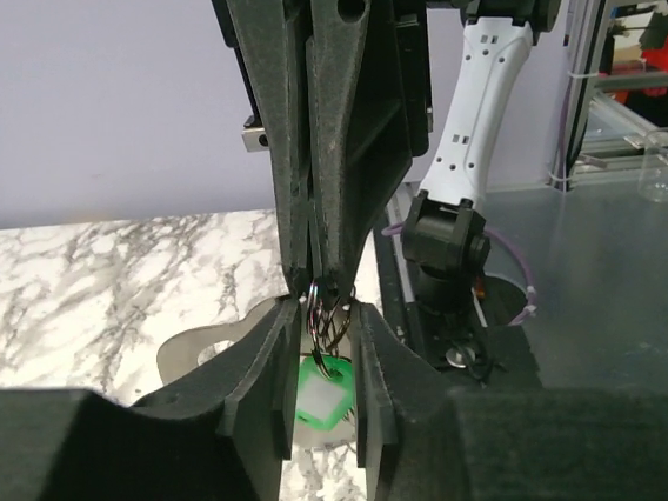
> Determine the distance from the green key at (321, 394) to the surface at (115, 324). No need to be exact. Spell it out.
five hundred twenty-five millimetres
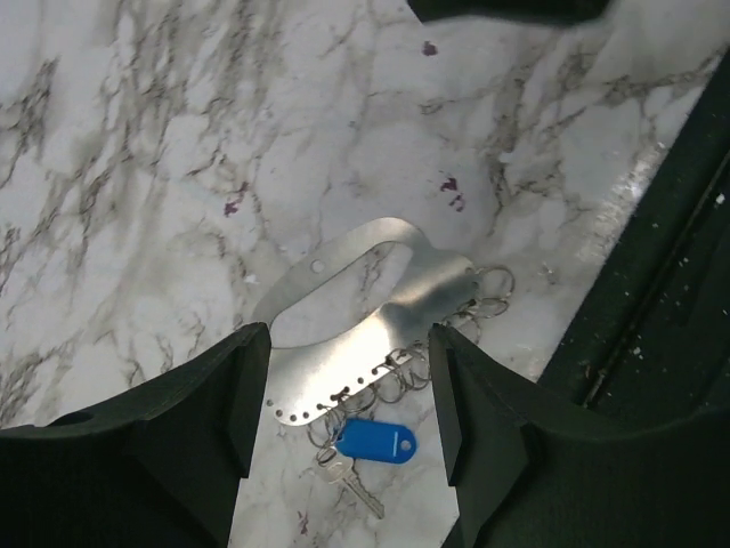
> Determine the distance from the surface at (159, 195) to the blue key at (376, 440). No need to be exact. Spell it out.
two hundred seven millimetres
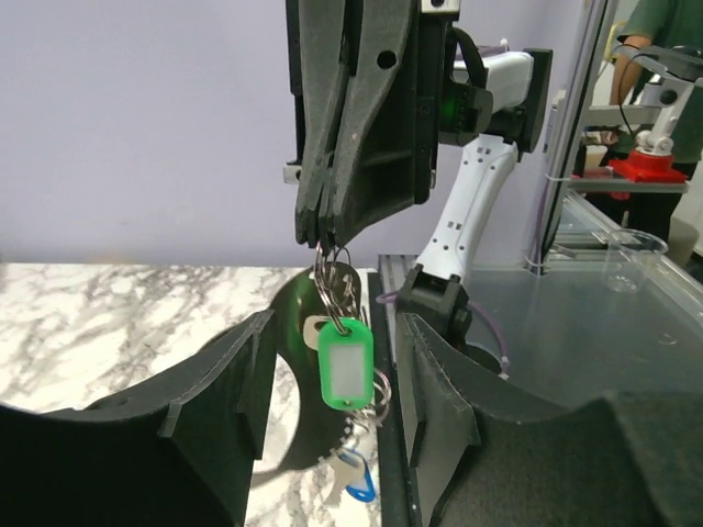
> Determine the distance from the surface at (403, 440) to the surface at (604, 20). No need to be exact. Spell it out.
six hundred thirty-six millimetres
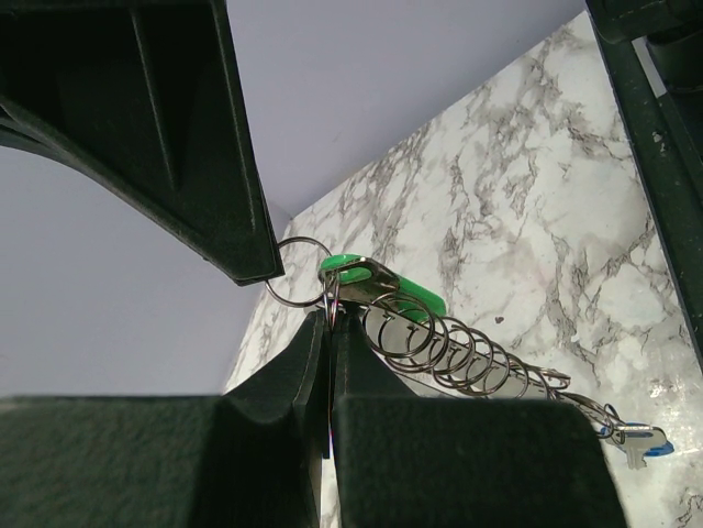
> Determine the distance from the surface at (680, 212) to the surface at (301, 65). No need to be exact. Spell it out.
six hundred thirty-five millimetres
